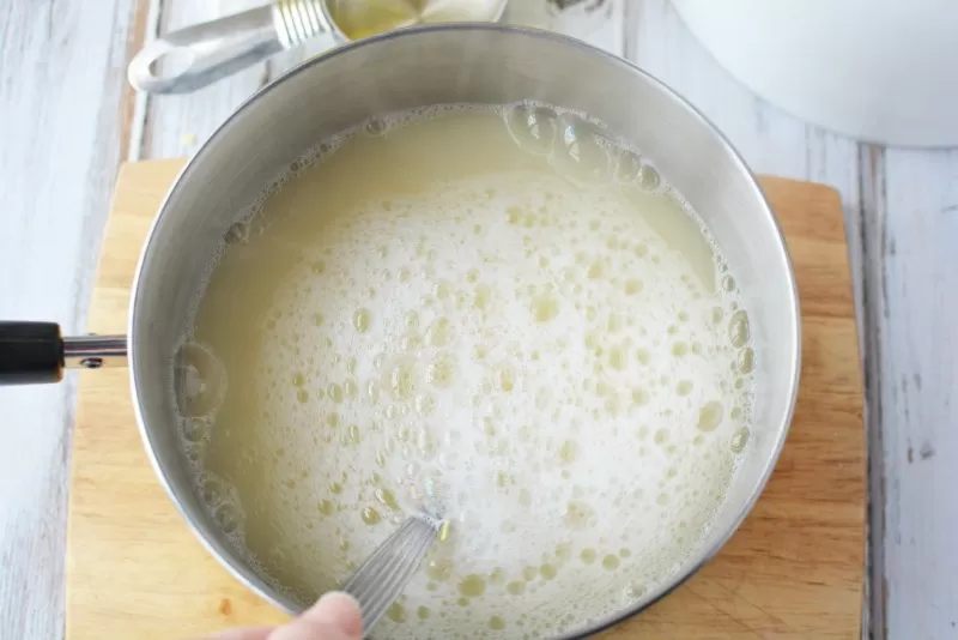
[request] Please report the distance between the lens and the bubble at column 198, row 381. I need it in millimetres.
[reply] About 496mm.
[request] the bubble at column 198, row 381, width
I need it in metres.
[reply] About 0.017m, judging by the image.
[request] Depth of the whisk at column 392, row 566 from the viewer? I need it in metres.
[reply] I'd say 0.459m.
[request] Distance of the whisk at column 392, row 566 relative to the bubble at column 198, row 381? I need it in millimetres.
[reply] roughly 93mm
